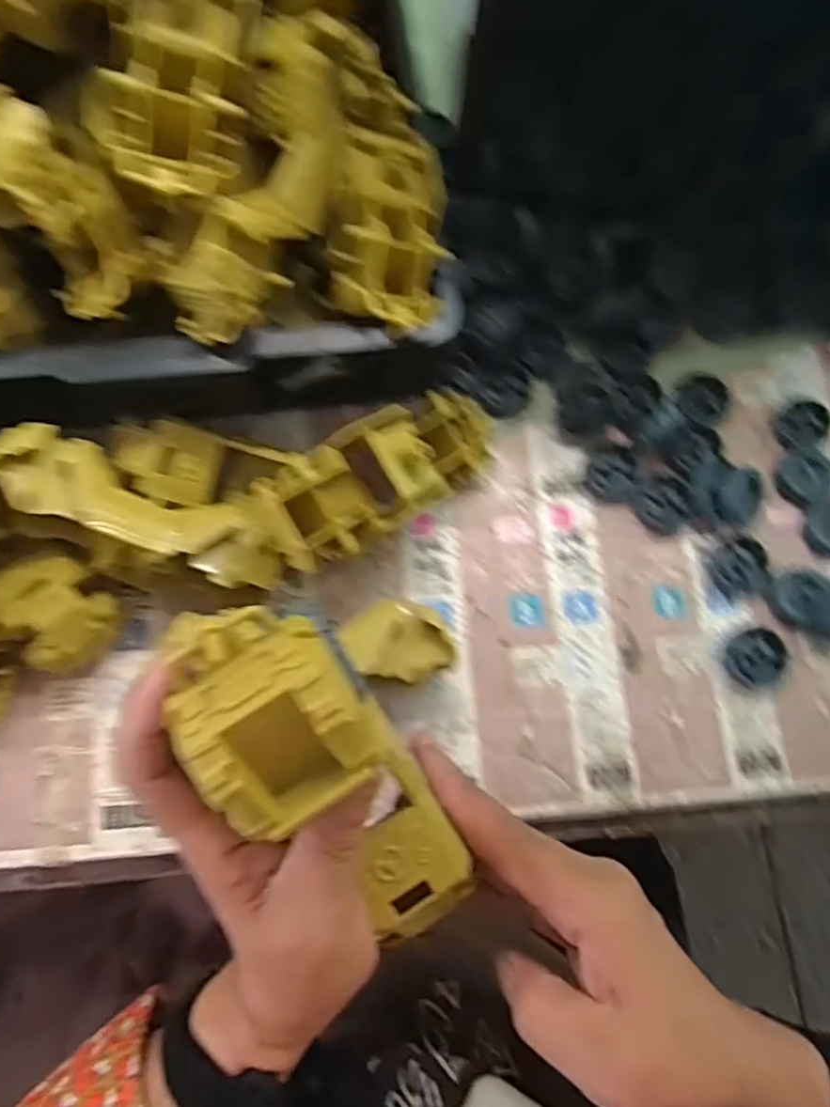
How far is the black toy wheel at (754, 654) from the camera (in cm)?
43.6
